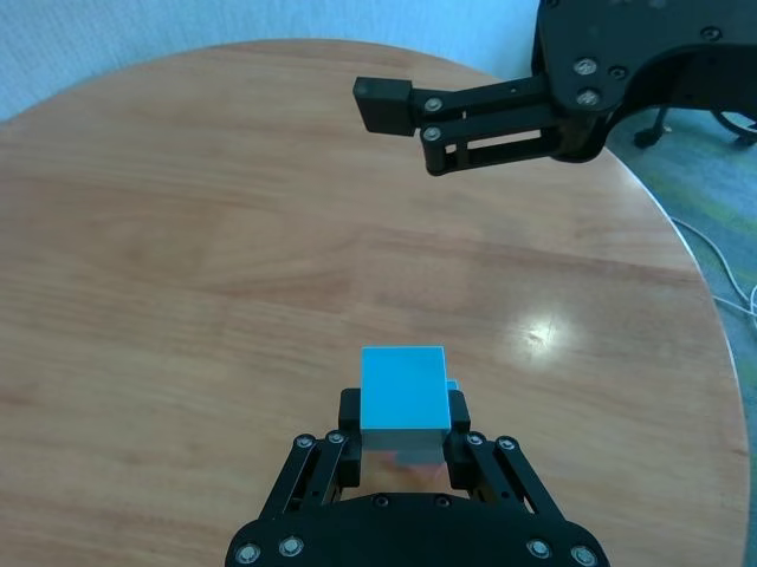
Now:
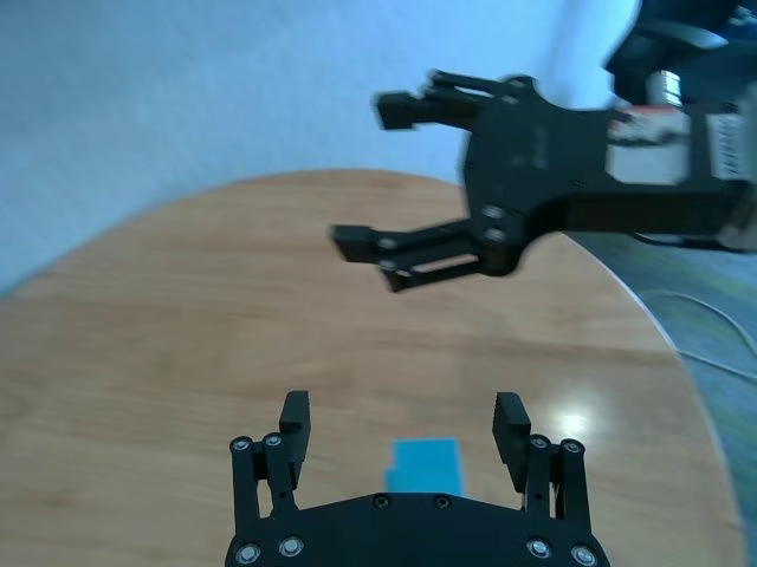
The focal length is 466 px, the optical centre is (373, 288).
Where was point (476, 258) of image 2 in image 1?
[540, 135]
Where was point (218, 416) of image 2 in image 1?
[196, 314]
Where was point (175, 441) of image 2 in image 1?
[148, 339]
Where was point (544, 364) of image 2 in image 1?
[560, 277]
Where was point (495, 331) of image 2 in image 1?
[508, 237]
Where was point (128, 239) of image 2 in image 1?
[85, 106]
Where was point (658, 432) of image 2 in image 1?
[674, 355]
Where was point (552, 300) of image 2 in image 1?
[573, 208]
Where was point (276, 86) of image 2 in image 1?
out of view
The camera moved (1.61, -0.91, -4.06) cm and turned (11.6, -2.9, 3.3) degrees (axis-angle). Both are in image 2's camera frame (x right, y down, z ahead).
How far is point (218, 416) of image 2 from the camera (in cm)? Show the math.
In image 1: (196, 314)
Lens distortion: small
With the camera's turn undone = (196, 314) rotated by (-11.6, 2.9, -3.3) degrees = (222, 419)
Shift in x = 222 - 218 = 4 px, too small to triangulate
Estimated depth ≈ 33.3 cm
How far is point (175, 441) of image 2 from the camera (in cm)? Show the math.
In image 1: (148, 339)
Lens distortion: small
With the camera's turn undone = (148, 339) rotated by (-11.6, 2.9, -3.3) degrees = (173, 448)
Shift in y = 448 - 441 = 7 px, too small to triangulate
Estimated depth ≈ 32.2 cm
